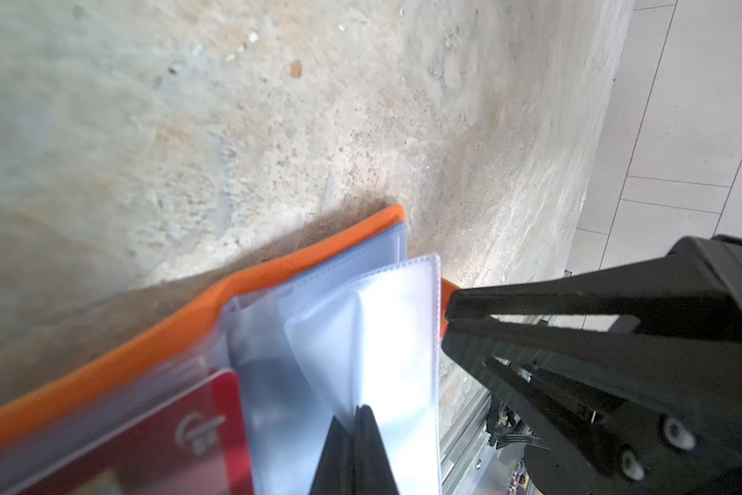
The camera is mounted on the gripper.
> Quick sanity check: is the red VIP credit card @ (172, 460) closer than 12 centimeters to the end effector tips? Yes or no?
yes
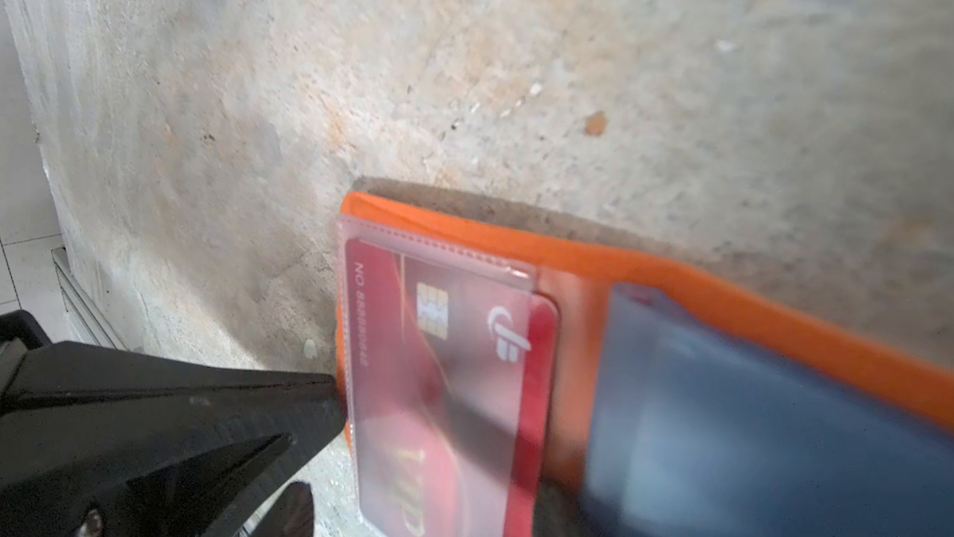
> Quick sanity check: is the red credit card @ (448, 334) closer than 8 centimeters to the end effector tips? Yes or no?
yes
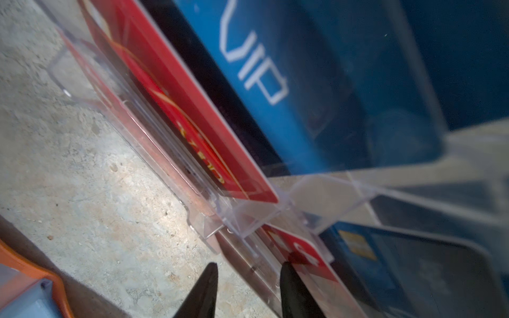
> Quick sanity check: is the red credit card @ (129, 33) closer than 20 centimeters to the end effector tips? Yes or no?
yes
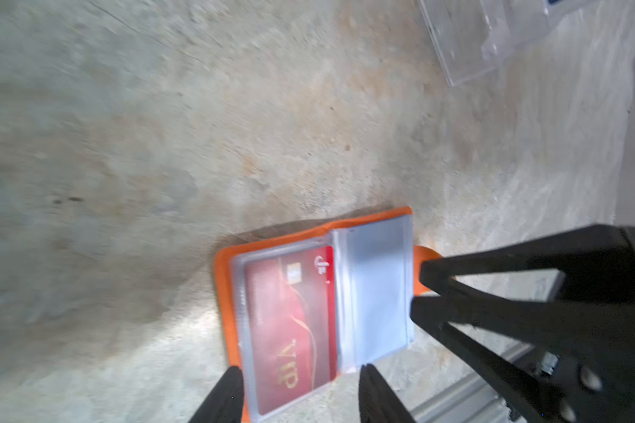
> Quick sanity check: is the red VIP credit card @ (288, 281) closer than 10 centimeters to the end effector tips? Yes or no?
yes
